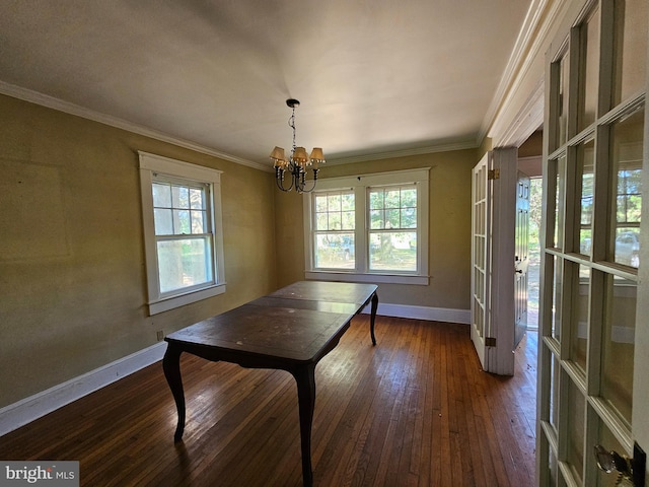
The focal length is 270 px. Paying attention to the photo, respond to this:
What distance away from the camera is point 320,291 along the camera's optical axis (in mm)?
2787

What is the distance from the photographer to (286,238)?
4.73 meters

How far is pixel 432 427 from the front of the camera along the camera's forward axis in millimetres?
1855

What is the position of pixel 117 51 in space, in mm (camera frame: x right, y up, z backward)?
(-1192, 1105, -1579)

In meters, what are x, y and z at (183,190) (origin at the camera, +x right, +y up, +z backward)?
(-1.67, 0.63, -3.24)

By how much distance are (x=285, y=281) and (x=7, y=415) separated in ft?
10.9

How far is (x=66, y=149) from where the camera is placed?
221 centimetres

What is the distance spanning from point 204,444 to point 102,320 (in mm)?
1532

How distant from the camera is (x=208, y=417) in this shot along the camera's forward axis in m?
2.00

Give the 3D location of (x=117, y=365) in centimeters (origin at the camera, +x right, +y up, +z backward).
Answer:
(-192, -113, -254)

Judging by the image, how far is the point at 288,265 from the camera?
187 inches

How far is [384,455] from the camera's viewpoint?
5.40 ft

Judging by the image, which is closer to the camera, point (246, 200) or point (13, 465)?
point (13, 465)

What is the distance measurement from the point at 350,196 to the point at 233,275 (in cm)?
210

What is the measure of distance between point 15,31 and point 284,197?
3383 millimetres

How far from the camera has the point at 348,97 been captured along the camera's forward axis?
2.20 m

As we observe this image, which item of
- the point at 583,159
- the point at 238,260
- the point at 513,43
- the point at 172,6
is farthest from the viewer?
the point at 238,260

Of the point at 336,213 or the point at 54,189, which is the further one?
the point at 336,213

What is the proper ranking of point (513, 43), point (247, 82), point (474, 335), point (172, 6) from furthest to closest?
point (474, 335), point (247, 82), point (513, 43), point (172, 6)

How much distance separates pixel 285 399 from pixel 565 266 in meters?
2.07

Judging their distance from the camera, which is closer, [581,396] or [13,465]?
[581,396]

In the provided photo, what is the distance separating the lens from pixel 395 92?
83.8 inches

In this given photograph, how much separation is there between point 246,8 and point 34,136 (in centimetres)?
195
